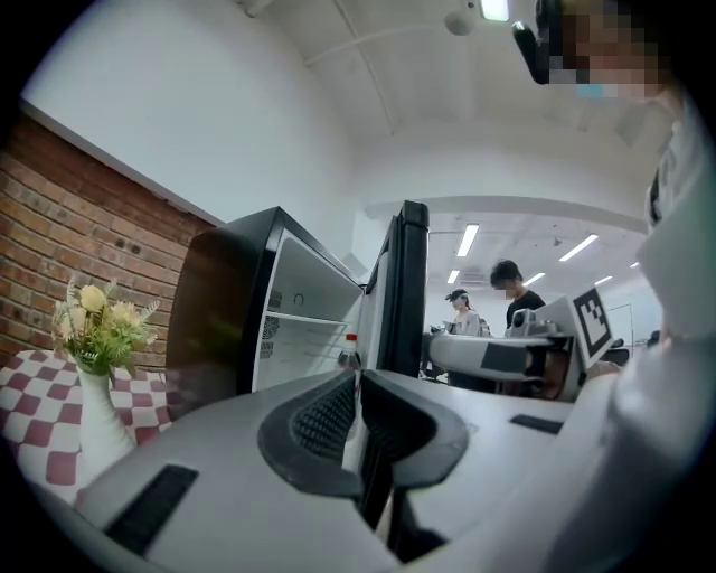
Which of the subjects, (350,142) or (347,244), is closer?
(347,244)

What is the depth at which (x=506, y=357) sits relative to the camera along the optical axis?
0.097 m

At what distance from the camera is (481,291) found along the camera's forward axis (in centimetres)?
464.1

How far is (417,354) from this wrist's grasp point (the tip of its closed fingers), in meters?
0.057

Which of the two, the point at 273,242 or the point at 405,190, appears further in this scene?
the point at 405,190

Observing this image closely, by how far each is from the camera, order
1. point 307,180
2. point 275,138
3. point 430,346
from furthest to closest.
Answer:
1. point 307,180
2. point 275,138
3. point 430,346

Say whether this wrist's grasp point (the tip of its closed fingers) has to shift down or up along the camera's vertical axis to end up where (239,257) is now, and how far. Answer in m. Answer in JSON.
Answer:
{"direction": "up", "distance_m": 0.092}

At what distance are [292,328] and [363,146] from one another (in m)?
2.199

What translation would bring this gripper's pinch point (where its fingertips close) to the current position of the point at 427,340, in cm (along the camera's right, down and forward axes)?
(5.3, -0.5, 2.8)

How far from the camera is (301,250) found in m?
0.277

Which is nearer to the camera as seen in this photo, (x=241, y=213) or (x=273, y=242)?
(x=273, y=242)

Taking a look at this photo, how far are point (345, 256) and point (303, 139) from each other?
95.8 cm

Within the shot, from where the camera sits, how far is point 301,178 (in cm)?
102.6

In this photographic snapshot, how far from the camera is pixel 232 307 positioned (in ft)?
0.611

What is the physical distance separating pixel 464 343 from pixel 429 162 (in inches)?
70.77

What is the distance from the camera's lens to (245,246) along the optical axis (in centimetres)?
20.7

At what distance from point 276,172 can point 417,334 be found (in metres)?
1.125

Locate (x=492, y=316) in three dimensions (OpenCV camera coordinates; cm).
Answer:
(410.2, 93.8, 430.0)

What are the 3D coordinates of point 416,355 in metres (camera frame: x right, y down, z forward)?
(0.053, 0.063, 0.142)

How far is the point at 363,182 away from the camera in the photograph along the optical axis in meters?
1.566

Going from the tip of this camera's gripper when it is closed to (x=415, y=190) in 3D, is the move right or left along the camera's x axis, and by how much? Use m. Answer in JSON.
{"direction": "right", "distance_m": 0.494}

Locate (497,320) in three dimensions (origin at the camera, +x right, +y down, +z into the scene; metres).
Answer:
(4.204, 1.066, 4.196)

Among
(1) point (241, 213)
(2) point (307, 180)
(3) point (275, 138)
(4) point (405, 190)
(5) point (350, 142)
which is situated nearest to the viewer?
(1) point (241, 213)

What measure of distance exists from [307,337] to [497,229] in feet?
13.030

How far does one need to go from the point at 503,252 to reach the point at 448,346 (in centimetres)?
487.9

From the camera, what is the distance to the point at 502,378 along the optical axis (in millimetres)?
94

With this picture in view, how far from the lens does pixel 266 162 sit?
76.0 centimetres
